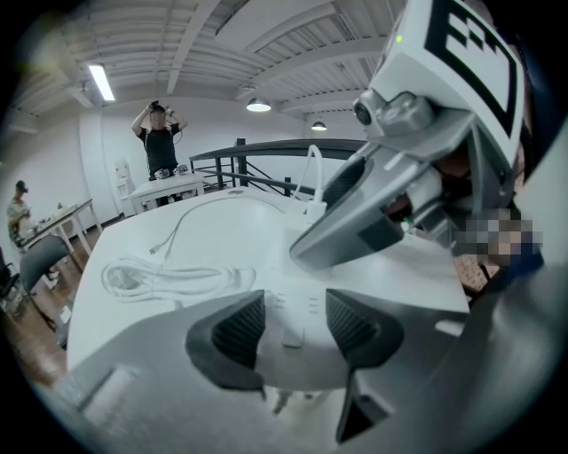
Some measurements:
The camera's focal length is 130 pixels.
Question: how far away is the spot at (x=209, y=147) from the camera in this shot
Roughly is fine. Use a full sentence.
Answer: From the lens, the spot at (x=209, y=147) is about 2.6 meters away.

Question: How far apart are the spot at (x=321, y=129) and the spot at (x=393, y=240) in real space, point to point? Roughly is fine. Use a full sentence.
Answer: The vector from the spot at (x=321, y=129) to the spot at (x=393, y=240) has a length of 4.6 meters.

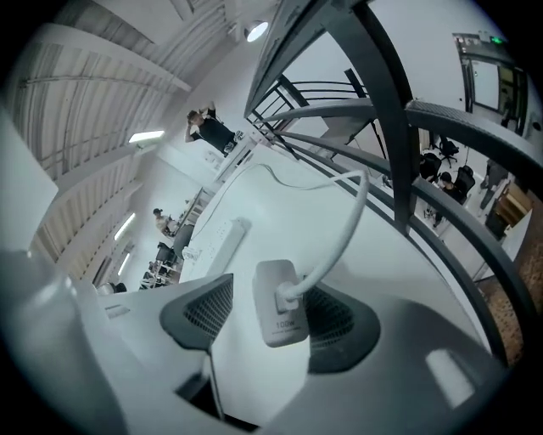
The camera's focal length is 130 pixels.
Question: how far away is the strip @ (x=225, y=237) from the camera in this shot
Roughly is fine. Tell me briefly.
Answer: From the lens, the strip @ (x=225, y=237) is about 0.2 meters away.

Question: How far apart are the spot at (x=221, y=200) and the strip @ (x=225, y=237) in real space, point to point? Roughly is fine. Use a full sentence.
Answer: The vector from the spot at (x=221, y=200) to the strip @ (x=225, y=237) has a length of 0.3 meters.

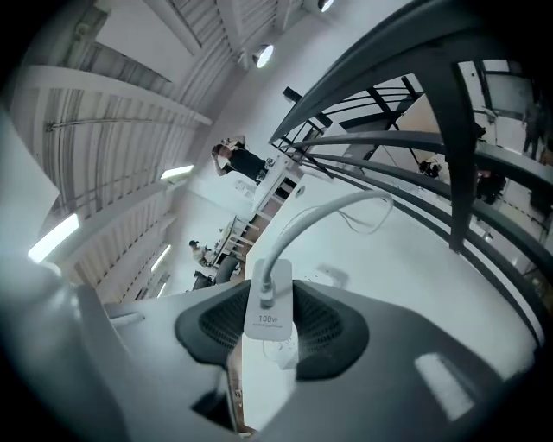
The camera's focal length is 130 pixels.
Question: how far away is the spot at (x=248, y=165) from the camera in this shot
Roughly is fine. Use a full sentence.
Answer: From the lens, the spot at (x=248, y=165) is about 1.8 meters away.

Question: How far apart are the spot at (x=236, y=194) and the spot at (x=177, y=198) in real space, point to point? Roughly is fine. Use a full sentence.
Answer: The vector from the spot at (x=236, y=194) to the spot at (x=177, y=198) has a length of 1.9 meters.

